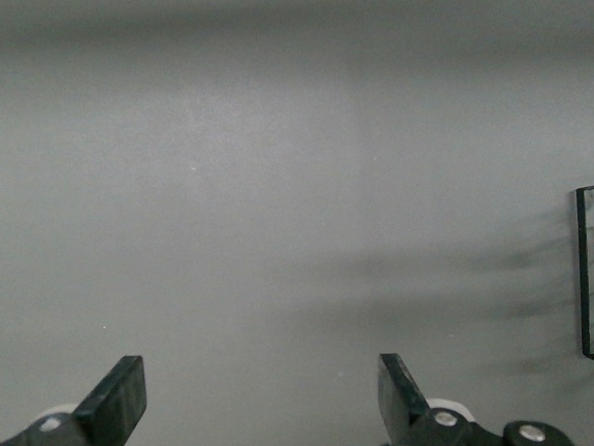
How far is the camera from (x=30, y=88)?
508 millimetres

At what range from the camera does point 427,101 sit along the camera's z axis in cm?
50.6

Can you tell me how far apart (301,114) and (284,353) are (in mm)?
318

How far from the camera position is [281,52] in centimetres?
50.1

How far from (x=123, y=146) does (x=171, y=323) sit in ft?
0.803

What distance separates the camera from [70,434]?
102 millimetres

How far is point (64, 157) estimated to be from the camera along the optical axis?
0.516 meters

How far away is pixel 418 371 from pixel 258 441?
244mm

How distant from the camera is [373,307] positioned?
21.03 inches

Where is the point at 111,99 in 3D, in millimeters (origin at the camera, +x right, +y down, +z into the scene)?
(-238, -159, 508)

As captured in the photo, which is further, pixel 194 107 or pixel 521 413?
pixel 521 413

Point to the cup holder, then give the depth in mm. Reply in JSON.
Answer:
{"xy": [593, 277], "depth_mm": 527}

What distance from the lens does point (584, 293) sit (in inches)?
20.81

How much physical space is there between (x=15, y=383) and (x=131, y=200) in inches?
12.41

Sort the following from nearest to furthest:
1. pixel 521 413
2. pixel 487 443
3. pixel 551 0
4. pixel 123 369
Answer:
pixel 487 443, pixel 123 369, pixel 551 0, pixel 521 413

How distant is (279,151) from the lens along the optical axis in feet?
1.685

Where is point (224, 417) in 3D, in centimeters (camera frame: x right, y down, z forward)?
(-10.2, 27.3, 55.3)

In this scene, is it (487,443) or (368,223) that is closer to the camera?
(487,443)
